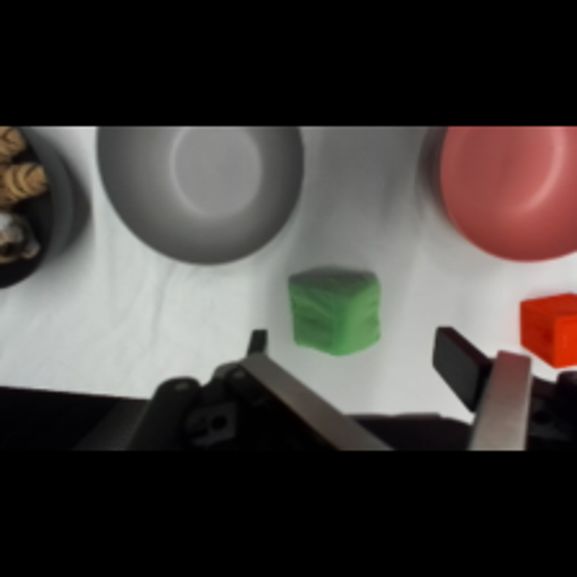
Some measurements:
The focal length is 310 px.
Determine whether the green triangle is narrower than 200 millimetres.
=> Yes.
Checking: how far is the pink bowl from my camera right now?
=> Approximately 311 millimetres.
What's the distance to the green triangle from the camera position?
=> Approximately 316 millimetres.
